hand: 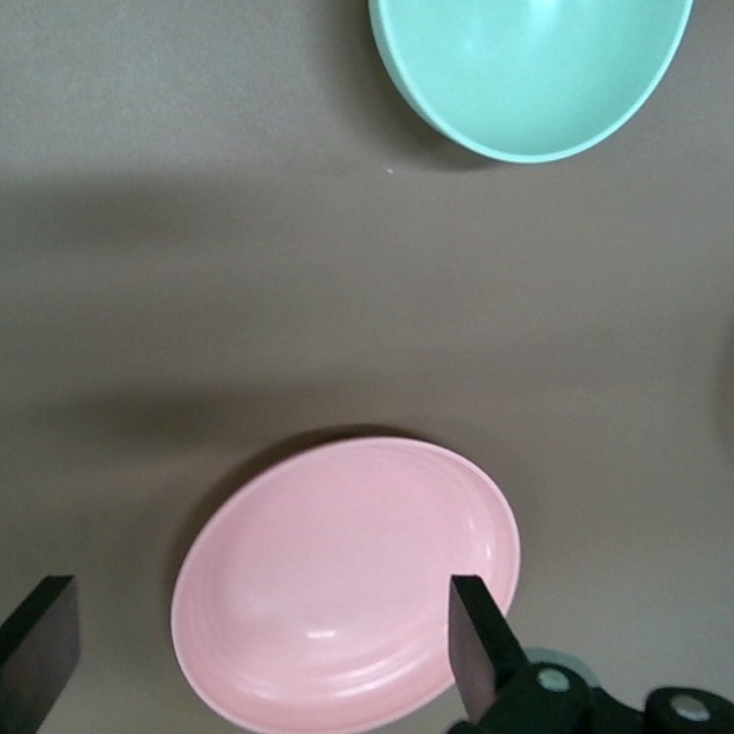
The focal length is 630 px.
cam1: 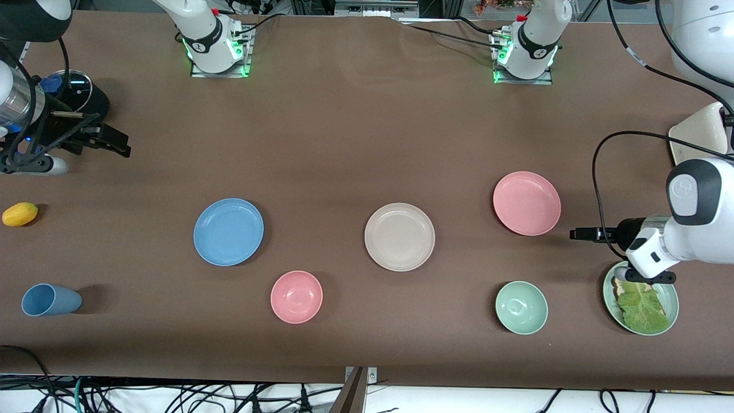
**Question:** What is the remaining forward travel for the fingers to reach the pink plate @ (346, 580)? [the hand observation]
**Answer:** 191 millimetres.

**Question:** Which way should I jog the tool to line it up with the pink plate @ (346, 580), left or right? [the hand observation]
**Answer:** Right.

